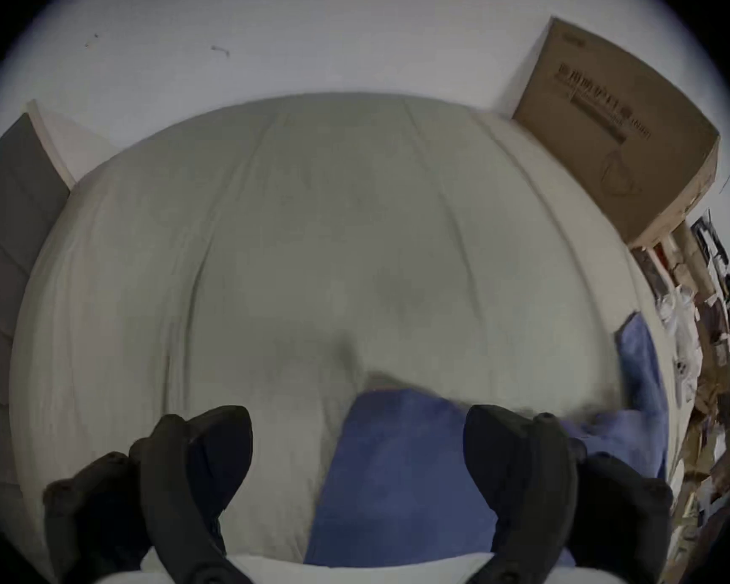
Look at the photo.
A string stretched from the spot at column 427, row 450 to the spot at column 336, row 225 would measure 0.217 m.
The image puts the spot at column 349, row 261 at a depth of 0.218 m.
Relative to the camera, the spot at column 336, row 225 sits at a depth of 0.238 m.
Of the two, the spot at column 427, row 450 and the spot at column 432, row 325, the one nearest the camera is the spot at column 427, row 450.
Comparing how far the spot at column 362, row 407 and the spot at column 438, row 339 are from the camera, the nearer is the spot at column 362, row 407.
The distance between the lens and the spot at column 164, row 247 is 0.207 m.
